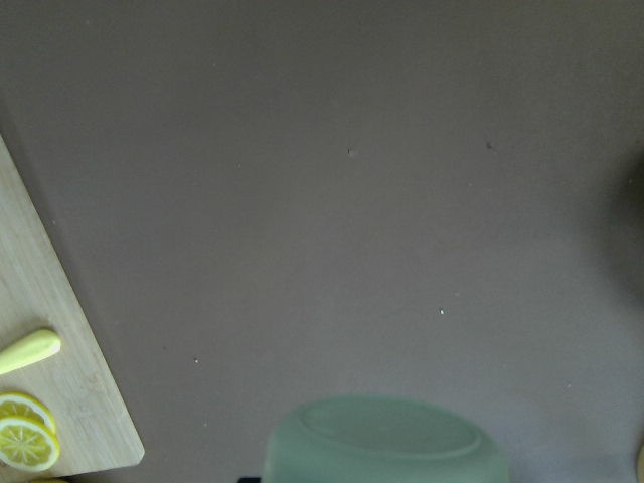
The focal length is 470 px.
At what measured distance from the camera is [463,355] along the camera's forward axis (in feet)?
1.230

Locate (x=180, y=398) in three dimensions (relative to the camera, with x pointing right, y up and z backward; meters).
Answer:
(-0.123, -0.137, -0.402)

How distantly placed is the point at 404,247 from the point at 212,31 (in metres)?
0.197

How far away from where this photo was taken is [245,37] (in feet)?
0.990

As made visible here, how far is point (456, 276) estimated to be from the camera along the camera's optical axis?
1.153 ft

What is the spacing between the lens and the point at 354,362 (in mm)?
382

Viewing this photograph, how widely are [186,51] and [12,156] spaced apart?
15.2 cm

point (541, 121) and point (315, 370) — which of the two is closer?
point (541, 121)

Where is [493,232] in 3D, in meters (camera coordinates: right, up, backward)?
(0.124, 0.005, -0.339)

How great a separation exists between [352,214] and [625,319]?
8.92 inches

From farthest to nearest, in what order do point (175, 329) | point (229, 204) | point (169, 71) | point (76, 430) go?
point (76, 430) > point (175, 329) > point (229, 204) > point (169, 71)

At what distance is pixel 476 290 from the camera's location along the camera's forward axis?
0.355m

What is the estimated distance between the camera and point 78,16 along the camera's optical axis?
0.301 meters

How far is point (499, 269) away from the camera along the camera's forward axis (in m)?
0.348

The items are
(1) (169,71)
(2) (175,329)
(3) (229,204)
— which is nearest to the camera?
(1) (169,71)

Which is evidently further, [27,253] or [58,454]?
[58,454]

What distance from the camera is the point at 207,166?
13.06 inches

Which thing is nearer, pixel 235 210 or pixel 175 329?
pixel 235 210

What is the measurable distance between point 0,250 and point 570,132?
420mm

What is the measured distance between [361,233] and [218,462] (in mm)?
254

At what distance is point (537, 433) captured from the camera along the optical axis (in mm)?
397

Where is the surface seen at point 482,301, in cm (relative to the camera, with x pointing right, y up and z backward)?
(12.2, -4.7, -35.8)
